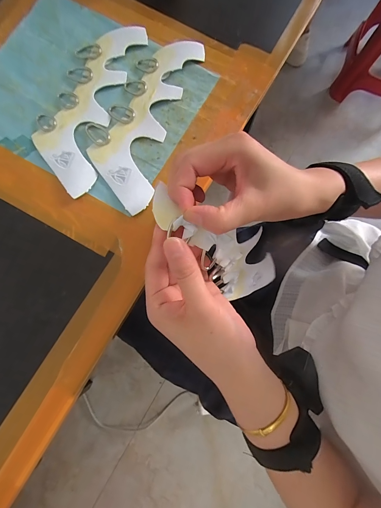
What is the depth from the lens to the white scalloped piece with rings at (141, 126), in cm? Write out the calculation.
Edges: (196, 41), (130, 215)
Actual size across the view ≈ 21.2 cm
Size in pixels = √((196 − 130)² + (215 − 41)²) = 186 px
Focal length ≈ 260 px
Distance = focal length × actual size / size in pixels = 260 × 21.2 / 186 = 29.6 cm
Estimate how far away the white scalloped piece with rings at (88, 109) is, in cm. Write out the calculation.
Edges: (135, 26), (72, 197)
Actual size across the view ≈ 21.1 cm
Size in pixels = √((135 − 72)² + (197 − 26)²) = 182 px
Distance = focal length × actual size / size in pixels = 260 × 21.1 / 182 = 30.1 cm
